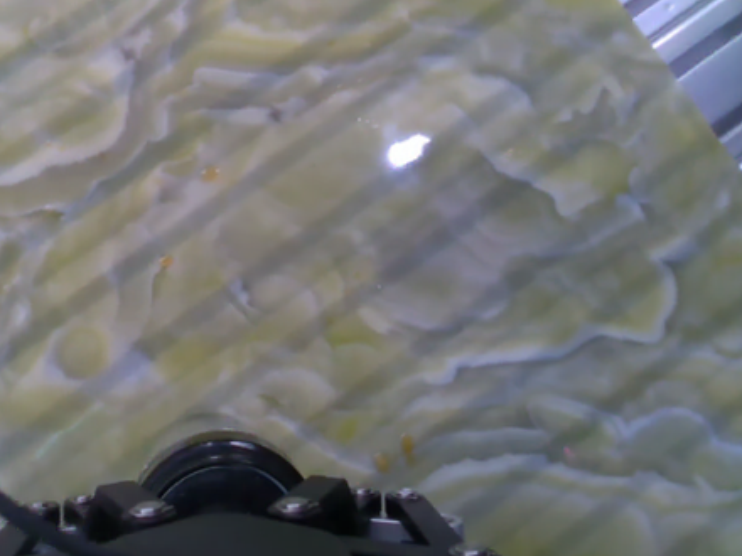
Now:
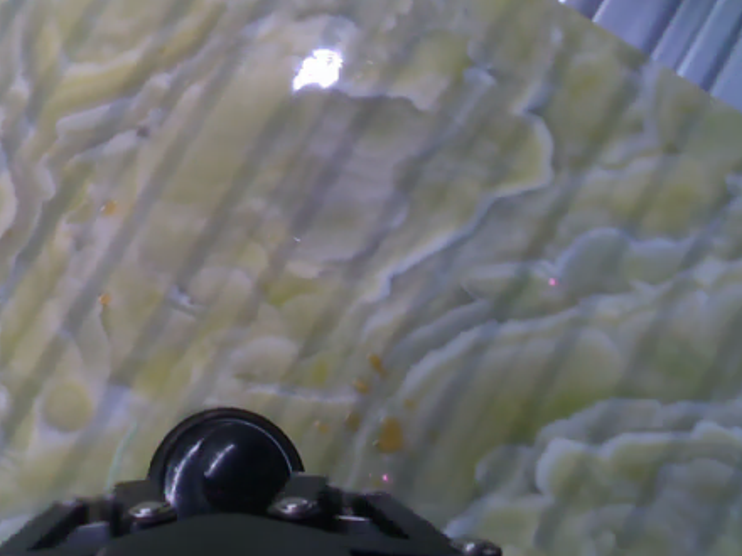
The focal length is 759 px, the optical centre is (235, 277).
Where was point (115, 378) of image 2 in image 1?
[141, 344]
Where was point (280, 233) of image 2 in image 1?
[367, 274]
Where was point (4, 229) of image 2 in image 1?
[99, 150]
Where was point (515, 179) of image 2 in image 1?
[624, 323]
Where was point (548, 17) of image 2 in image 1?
[722, 179]
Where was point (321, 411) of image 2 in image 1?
[331, 469]
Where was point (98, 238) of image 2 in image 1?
[187, 199]
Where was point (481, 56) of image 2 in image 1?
[640, 187]
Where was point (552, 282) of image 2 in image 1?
[617, 442]
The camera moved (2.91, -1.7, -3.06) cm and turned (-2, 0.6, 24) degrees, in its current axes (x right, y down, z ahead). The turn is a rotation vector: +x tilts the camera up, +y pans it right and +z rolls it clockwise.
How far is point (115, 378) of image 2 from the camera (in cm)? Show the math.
In image 1: (141, 344)
Lens distortion: small
Without the rotation = (141, 344) rotated by (2, -0.6, -24) degrees = (163, 352)
Shift in x = 163 - 115 = 48 px
Pixels from centre = 163 - 235 = -72 px
Depth = (focal length × move right - pixels from centre × move ahead) / shift = (759 × 2.91 - (-72) × (-3.06)) / 48 = (2208.69 - 220.32) / 48 = 1988.37 / 48 = 41.4 cm
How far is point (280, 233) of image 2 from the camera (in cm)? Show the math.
In image 1: (367, 274)
Lens distortion: small
Without the rotation = (367, 274) rotated by (2, -0.6, -24) degrees = (341, 196)
Shift in x = 341 - 280 = 61 px
Pixels from centre = 341 - 235 = 106 px
Depth = (focal length × move right - pixels from centre × move ahead) / shift = (759 × 2.91 - 106 × (-3.06)) / 61 = (2208.69 - (-324.36)) / 61 = 2533.05 / 61 = 41.5 cm
